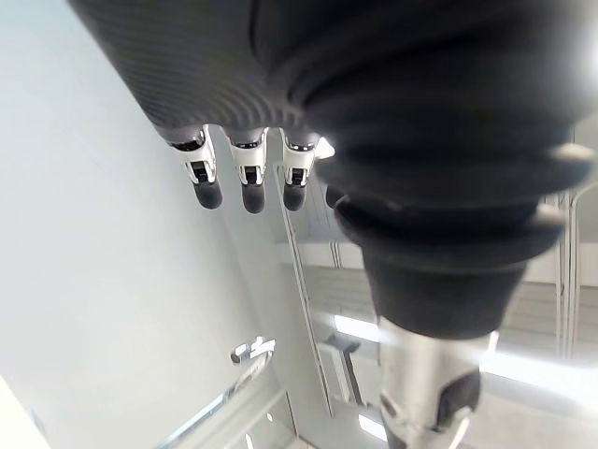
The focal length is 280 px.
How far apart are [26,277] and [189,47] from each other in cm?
189.1

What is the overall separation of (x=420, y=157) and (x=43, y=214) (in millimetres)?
1910

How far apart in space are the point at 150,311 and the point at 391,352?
6.329 ft

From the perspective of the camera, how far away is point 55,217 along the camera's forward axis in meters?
1.441

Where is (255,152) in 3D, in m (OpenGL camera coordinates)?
(-0.027, 0.043, -0.152)

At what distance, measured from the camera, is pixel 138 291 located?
165.6 centimetres

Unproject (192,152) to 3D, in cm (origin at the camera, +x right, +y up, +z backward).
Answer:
(-5.1, 3.6, -12.8)

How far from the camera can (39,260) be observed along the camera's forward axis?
55.12 inches

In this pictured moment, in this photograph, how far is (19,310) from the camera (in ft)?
4.413

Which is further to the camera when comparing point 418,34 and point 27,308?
point 27,308

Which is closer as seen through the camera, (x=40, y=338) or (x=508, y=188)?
(x=508, y=188)

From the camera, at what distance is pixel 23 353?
1.345 meters

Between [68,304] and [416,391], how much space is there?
1.904 metres

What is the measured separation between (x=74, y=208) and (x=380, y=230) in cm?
188.7

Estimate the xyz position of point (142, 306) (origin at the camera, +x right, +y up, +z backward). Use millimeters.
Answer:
(-964, -439, -1667)

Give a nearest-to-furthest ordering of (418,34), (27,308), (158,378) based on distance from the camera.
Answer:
(418,34)
(27,308)
(158,378)

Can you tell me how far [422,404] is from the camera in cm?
7.3

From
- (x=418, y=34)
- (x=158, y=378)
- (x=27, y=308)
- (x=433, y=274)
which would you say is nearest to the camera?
(x=418, y=34)

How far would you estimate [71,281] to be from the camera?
1.471 metres

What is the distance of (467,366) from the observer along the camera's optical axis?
6.7 cm

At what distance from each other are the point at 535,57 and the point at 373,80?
2.3 centimetres

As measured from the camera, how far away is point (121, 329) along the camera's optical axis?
1599mm
